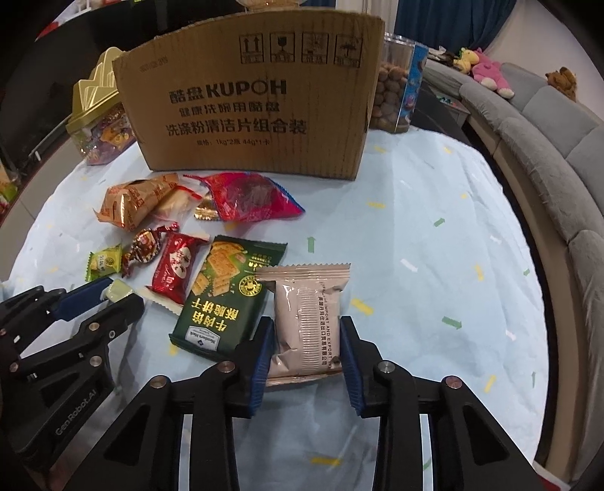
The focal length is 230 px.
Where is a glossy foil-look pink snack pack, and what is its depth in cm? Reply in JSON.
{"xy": [305, 321], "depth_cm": 10.1}
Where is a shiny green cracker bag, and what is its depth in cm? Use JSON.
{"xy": [223, 298], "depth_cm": 13.0}
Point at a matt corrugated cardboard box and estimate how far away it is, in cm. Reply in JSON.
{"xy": [256, 105], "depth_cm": 14.7}
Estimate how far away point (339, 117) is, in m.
0.15
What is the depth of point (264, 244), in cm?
16.0
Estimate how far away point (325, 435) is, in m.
0.10
